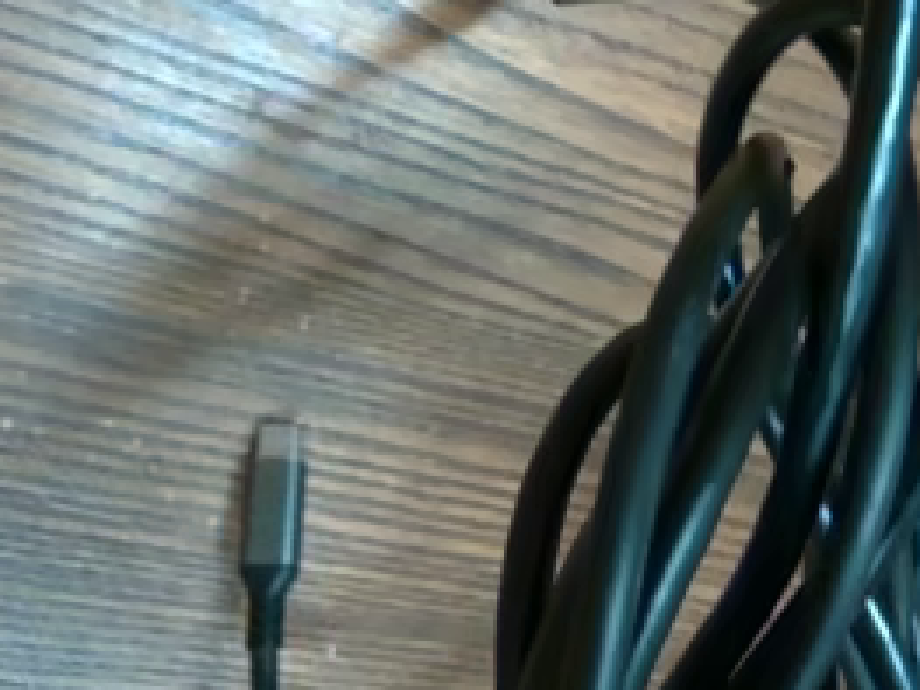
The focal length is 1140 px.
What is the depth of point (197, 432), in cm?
21.7
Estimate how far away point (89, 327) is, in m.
0.20
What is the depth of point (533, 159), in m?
0.24
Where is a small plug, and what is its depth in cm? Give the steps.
Pixel: (274, 467)
Edge pixels: (263, 646), (280, 423)
Size in the image = √((280 - 263)² + (646 - 423)²) = 224 px
True size ≈ 4.6 cm
Depth = focal length × true size / size in the image = 1140 × 4.6 / 224 = 23.4 cm
